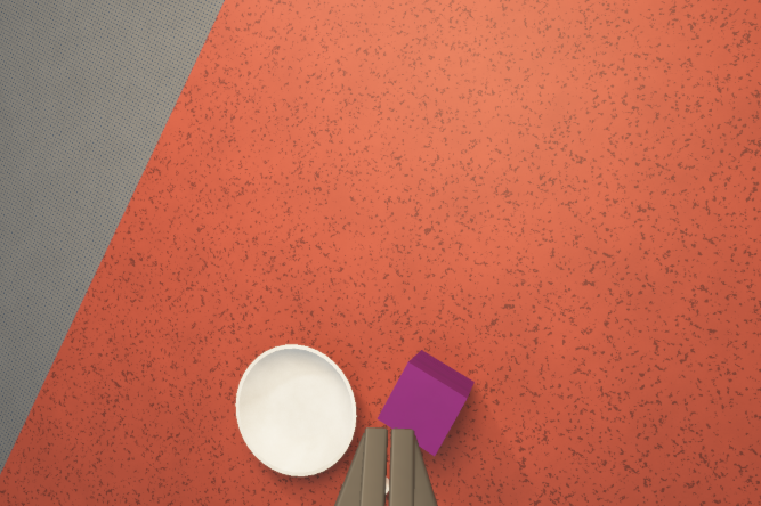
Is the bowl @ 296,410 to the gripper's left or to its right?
left
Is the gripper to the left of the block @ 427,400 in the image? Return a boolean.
True
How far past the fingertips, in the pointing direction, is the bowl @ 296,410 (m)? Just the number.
0.190
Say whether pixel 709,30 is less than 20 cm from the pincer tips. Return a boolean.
False
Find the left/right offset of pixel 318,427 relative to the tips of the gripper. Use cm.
left 6.9
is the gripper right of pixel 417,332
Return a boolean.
False
